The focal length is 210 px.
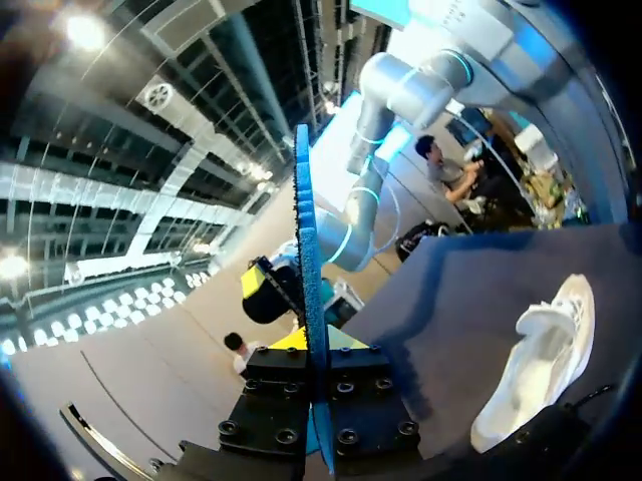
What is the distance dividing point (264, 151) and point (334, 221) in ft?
23.046

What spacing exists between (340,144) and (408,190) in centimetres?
85.6

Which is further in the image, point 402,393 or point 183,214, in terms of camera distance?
point 183,214

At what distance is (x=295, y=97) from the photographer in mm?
5345

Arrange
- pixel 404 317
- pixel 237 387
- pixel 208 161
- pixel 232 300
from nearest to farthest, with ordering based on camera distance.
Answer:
pixel 404 317 → pixel 237 387 → pixel 232 300 → pixel 208 161

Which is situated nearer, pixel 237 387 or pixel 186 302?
pixel 237 387

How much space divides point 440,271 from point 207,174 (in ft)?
20.467

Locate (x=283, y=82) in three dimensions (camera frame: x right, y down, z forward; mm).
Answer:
(-1000, -4553, 4587)

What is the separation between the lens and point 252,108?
465.1 cm

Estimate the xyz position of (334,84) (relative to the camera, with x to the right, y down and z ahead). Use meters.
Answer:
(0.511, -5.371, 5.583)

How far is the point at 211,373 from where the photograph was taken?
1668 mm

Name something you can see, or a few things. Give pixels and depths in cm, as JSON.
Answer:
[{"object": "insole", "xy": [306, 241], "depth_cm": 7.7}]

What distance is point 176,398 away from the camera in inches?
42.55

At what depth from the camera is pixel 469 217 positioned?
69.65 inches

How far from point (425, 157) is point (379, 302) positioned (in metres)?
1.559

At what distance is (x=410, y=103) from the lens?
1.037 feet

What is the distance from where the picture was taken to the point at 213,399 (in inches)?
55.33

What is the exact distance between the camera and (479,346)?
29.8 centimetres
